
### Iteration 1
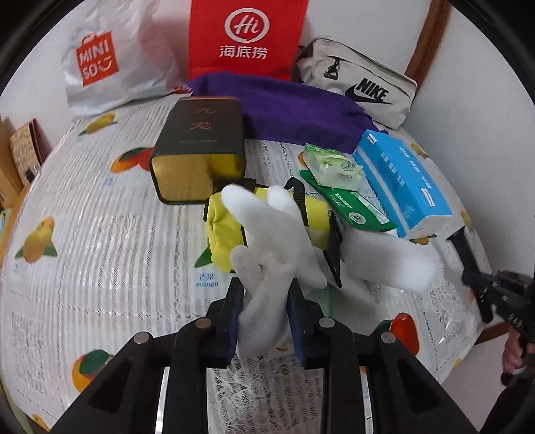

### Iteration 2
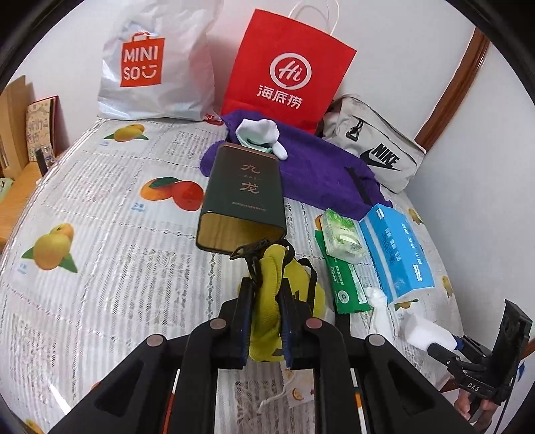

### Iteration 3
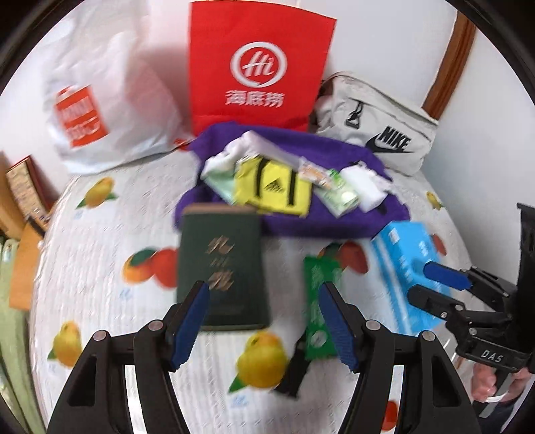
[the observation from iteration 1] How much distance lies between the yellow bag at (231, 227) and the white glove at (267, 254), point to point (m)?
About 0.050 m apart.

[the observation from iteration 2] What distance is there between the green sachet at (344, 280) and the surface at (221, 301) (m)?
Roughly 0.151 m in a straight line.

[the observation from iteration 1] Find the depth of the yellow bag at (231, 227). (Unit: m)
I'd estimate 0.153 m.

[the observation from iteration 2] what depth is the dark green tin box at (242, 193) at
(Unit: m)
It's about 0.188 m away.

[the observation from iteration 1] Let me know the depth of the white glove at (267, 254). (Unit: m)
It's roughly 0.114 m from the lens.

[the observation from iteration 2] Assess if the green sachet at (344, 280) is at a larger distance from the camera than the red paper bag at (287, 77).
nope

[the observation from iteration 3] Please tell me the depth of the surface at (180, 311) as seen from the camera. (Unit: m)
Estimated at 0.085 m.

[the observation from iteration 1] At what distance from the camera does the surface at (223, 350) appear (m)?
Approximately 0.064 m.

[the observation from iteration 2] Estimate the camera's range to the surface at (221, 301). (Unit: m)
It's 0.183 m away.

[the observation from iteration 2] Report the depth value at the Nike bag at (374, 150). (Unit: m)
I'd say 0.445 m.

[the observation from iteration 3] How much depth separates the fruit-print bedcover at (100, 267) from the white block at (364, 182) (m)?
Around 0.111 m deeper.

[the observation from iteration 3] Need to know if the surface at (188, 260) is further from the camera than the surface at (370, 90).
nope

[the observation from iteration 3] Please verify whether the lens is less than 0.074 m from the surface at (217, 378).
nope

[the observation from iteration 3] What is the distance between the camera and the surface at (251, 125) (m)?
About 0.339 m.

